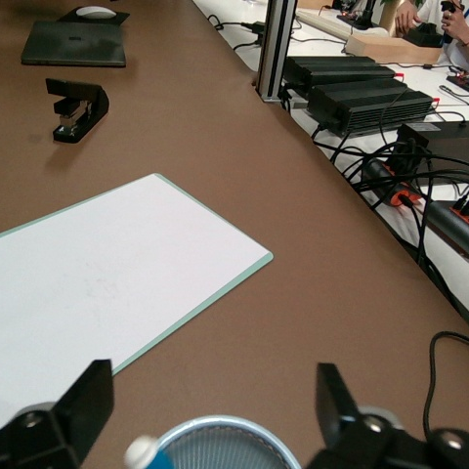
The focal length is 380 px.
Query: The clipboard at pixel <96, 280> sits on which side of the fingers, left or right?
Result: left
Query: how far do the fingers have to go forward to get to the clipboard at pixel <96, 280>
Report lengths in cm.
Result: 21.5 cm
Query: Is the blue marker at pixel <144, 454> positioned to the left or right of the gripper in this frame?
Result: left
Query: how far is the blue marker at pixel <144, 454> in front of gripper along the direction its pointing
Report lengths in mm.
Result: 16 mm
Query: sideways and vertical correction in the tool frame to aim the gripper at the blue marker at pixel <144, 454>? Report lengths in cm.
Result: left by 3.8 cm, down by 5.0 cm
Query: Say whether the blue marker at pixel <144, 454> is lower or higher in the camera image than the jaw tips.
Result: lower
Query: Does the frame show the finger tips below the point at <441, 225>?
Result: yes
